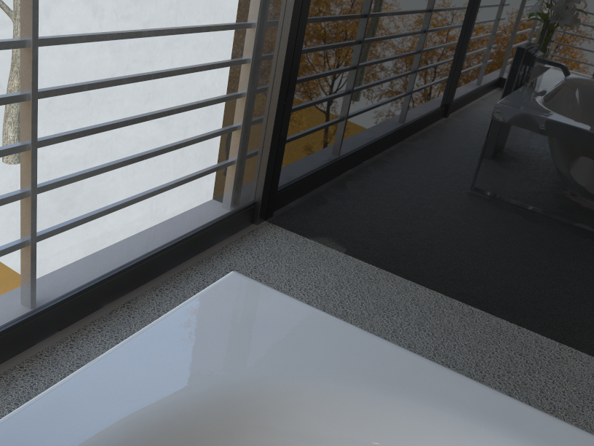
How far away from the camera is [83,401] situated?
3.06 ft

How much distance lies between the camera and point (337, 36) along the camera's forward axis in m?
2.31

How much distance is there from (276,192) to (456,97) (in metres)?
0.84

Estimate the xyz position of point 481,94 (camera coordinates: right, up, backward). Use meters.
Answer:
(0.61, 0.43, -2.12)

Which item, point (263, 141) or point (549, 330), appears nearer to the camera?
point (549, 330)

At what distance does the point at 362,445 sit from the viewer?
102 cm

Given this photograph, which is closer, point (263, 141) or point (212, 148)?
point (212, 148)

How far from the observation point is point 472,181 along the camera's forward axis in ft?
7.31

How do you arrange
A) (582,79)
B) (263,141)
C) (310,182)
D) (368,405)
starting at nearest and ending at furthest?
(368,405) → (582,79) → (310,182) → (263,141)

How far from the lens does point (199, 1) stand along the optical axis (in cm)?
358

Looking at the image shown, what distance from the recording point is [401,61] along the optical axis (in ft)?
7.29

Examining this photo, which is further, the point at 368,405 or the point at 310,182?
the point at 310,182

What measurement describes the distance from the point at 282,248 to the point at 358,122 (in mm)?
572

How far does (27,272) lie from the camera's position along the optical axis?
172 inches

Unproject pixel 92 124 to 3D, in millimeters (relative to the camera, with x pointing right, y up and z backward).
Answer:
(-1001, 485, -3199)

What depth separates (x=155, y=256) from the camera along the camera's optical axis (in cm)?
214

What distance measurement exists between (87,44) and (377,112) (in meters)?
1.56

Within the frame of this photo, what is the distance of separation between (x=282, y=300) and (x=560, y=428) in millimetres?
538

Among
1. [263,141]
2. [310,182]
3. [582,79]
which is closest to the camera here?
[582,79]

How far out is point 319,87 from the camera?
241 cm

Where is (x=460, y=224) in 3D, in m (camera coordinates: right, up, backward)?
(0.59, -0.01, -2.30)

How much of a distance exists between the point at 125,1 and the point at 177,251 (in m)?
1.56

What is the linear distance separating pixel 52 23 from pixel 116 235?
1068 mm
